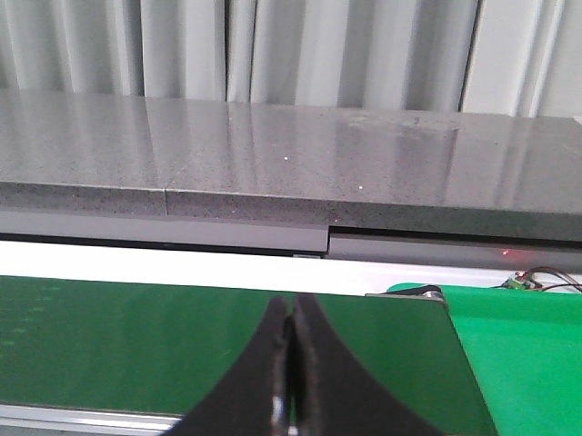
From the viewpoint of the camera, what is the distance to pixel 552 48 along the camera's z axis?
1.055m

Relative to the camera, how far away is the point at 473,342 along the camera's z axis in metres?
0.477

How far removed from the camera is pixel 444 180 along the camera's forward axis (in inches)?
26.23

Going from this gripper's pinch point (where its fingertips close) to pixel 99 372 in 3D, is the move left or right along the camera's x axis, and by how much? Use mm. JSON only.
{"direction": "left", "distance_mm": 143}

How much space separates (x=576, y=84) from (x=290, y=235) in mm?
907

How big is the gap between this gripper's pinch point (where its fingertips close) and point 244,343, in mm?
268

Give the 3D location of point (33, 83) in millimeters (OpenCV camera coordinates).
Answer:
(-667, -326, 1182)

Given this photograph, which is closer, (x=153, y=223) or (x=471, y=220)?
(x=471, y=220)

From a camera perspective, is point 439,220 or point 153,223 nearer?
point 439,220

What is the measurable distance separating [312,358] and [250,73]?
1.113m

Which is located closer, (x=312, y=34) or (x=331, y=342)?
(x=331, y=342)

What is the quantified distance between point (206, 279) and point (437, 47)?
2.826 feet

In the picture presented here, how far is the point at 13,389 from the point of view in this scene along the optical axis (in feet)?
1.050

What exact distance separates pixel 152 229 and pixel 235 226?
0.386ft

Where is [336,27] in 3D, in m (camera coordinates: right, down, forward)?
(0.115, -0.425, 1.063)

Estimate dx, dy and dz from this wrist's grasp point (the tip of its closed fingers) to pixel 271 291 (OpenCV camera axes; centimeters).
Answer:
(-1.9, 4.9, 31.9)

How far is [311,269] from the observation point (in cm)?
60.4

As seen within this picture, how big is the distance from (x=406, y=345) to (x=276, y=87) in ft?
2.967

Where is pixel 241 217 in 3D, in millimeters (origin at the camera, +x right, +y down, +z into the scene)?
(-63, 13, 601)

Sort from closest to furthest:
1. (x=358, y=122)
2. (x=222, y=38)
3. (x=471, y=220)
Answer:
1. (x=471, y=220)
2. (x=358, y=122)
3. (x=222, y=38)

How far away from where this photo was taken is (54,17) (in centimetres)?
110.9

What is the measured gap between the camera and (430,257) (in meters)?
0.626

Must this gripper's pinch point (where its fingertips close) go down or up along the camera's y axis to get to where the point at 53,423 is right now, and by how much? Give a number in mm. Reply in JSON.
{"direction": "down", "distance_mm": 118}

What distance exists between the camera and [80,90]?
3.833 ft

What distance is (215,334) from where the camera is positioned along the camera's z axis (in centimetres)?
37.7

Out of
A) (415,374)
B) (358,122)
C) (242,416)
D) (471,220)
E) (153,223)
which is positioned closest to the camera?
(242,416)

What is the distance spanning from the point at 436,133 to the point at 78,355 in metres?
0.780
